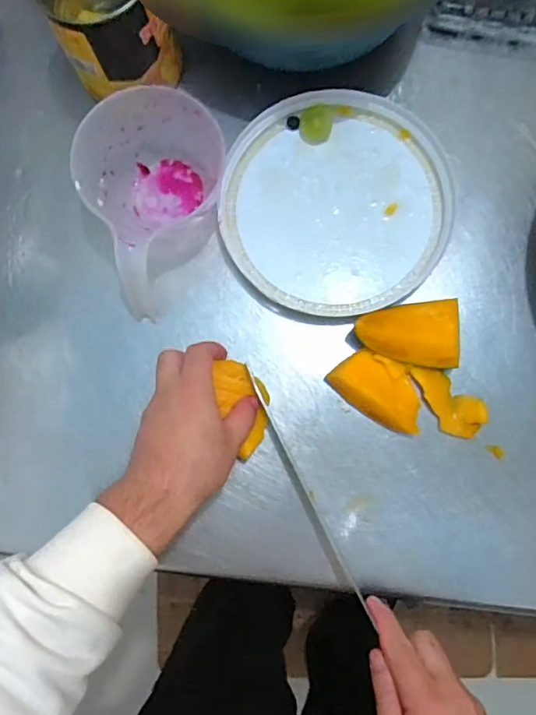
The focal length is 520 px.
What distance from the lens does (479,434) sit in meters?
0.450

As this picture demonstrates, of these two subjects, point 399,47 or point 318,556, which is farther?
point 399,47

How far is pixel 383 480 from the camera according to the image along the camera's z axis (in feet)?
1.476

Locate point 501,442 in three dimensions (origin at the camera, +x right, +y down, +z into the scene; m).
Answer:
(0.200, 0.073, 0.450)

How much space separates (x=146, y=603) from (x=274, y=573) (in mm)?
922

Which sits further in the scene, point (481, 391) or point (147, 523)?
point (481, 391)

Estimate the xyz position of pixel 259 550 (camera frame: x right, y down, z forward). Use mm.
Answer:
(-8, 166, 450)

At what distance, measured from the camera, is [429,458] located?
1.472ft

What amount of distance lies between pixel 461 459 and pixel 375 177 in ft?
0.865

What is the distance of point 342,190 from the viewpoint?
1.584ft

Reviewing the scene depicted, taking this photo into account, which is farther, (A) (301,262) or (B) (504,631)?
(B) (504,631)

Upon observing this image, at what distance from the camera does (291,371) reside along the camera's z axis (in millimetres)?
462

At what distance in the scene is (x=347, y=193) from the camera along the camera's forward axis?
1.586 feet

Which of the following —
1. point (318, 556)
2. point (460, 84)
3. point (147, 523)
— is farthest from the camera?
point (460, 84)

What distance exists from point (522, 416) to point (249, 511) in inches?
9.85

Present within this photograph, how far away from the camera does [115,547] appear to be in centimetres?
32.2

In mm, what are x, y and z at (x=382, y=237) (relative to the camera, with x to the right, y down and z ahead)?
(104, -109, 475)

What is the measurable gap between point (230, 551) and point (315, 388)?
0.519 ft

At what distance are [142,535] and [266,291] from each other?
229 millimetres

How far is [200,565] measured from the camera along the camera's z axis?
17.52 inches

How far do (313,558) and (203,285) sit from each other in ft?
0.846

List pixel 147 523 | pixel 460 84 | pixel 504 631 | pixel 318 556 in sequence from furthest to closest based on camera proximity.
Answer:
1. pixel 504 631
2. pixel 460 84
3. pixel 318 556
4. pixel 147 523

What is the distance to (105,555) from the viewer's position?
0.318 meters
